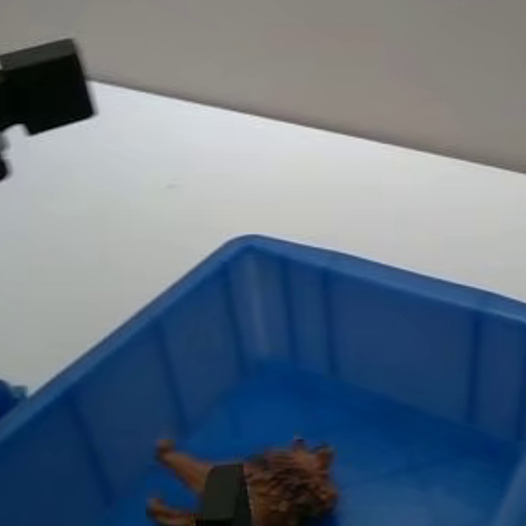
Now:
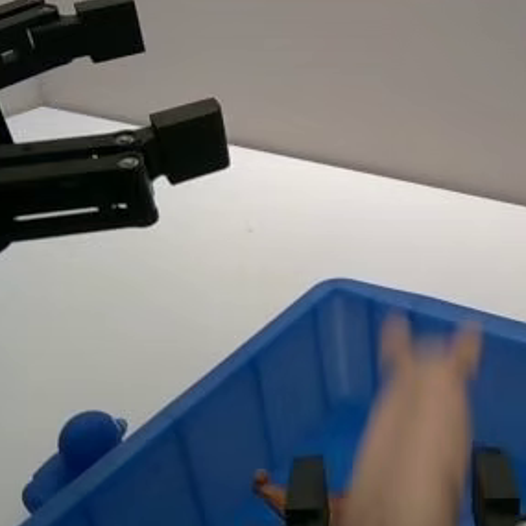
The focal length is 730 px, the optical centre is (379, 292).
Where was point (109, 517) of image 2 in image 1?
out of view
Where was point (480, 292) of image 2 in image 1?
[407, 247]
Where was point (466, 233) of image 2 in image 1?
[395, 187]
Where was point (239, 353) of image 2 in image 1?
[140, 315]
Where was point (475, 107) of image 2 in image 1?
[405, 56]
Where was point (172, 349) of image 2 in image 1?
[84, 310]
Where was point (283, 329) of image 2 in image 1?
[189, 289]
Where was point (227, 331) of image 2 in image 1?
[144, 290]
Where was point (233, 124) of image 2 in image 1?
[156, 73]
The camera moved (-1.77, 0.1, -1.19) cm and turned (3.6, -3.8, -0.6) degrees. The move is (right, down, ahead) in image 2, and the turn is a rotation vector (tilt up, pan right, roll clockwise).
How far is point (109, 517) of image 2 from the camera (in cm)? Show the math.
Same point in image 1: out of view, so can't triangulate
Estimated depth ≈ 26.2 cm
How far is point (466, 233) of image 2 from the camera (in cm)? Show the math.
Same point in image 1: (395, 187)
Lens distortion: small
Without the rotation = (395, 187) rotated by (-3.6, 3.8, 0.6) degrees = (444, 234)
Parallax in x = 444 - 466 = -22 px
Pixels from centre = 444 - 379 = 65 px
Depth = (focal length * move right - pixels from centre * move ahead) / parallax = (730 * (-1.77) - 65 * (-1.19)) / (-22) = (-1292.1 - (-77.35)) / (-22) = -1214.75 / (-22) = 55.2 cm
